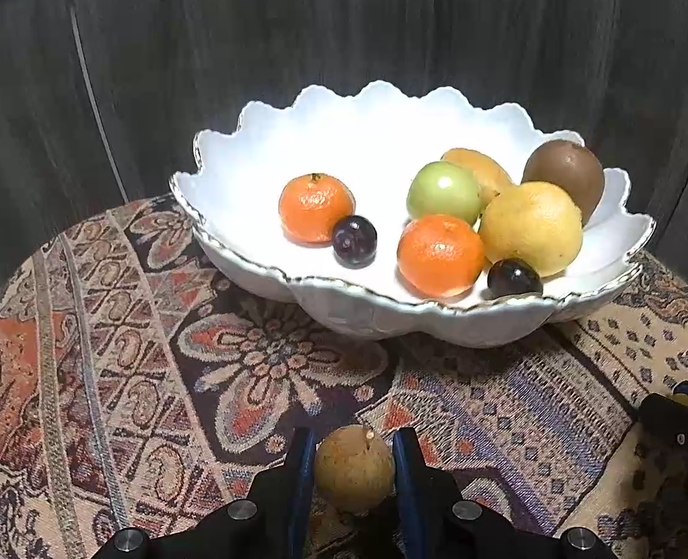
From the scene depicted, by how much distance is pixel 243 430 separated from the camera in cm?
15.6

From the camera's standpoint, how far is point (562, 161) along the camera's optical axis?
195 mm

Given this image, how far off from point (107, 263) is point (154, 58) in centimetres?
22.6

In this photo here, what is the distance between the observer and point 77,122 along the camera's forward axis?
299 mm

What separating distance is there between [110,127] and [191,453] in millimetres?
348

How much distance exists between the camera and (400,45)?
460 millimetres

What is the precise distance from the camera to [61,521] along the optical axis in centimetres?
11.3

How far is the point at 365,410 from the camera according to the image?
0.535 ft

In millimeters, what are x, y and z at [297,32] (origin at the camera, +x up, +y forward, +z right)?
(293, 379, -55)

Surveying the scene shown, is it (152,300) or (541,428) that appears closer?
(541,428)

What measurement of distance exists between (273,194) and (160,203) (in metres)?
0.124

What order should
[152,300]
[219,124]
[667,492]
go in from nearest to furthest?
[667,492] < [152,300] < [219,124]

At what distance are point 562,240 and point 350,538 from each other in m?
0.174

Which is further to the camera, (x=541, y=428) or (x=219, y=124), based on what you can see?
(x=219, y=124)

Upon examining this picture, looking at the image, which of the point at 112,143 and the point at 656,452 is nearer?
the point at 656,452

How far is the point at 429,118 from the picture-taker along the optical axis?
31.6 centimetres

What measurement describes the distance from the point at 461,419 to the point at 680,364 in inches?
6.26

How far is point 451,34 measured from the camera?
439 mm

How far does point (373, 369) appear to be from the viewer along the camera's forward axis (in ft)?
0.589

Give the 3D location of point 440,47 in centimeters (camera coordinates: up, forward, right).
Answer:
(34.1, 46.8, 13.3)

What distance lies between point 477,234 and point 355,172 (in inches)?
5.22

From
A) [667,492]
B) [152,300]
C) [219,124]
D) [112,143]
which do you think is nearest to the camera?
[667,492]

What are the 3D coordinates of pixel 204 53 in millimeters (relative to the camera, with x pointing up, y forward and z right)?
(247, 339, -146)
